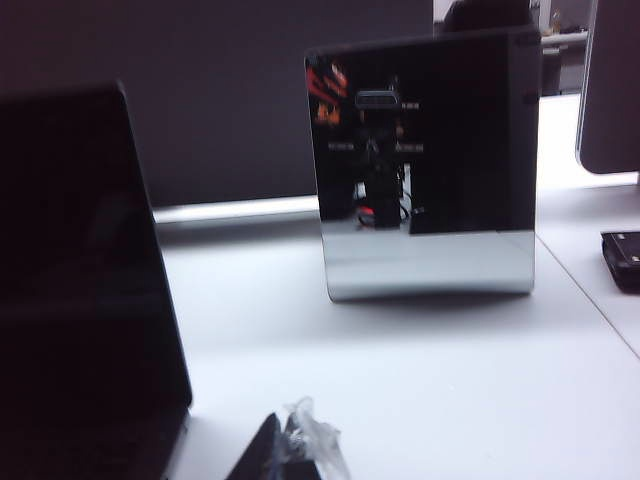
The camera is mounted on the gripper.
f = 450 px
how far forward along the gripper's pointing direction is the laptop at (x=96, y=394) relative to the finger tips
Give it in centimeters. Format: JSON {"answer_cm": 15.0}
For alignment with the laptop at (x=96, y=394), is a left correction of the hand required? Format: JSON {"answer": true}
